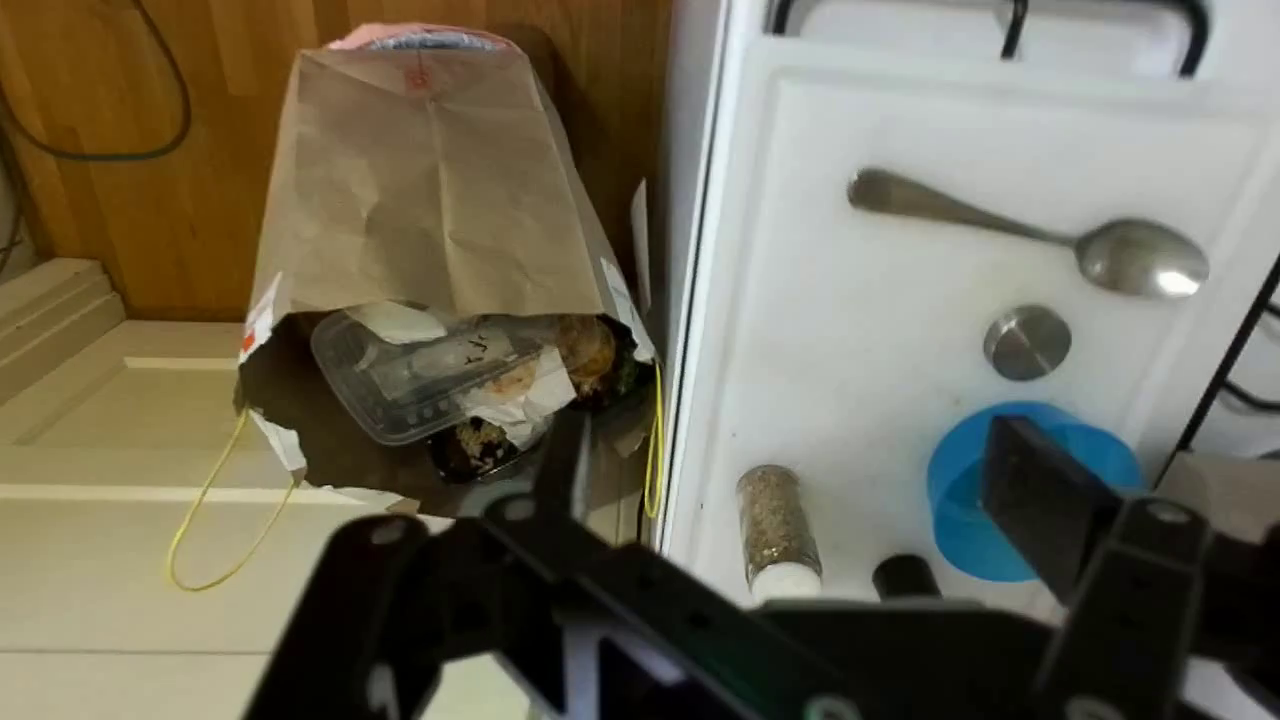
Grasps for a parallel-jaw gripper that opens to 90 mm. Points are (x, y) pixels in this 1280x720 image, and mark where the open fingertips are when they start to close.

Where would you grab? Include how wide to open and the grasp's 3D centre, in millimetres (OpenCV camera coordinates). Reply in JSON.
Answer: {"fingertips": [[1113, 304], [1151, 204]], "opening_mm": 56, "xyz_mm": [259, -57, 392]}

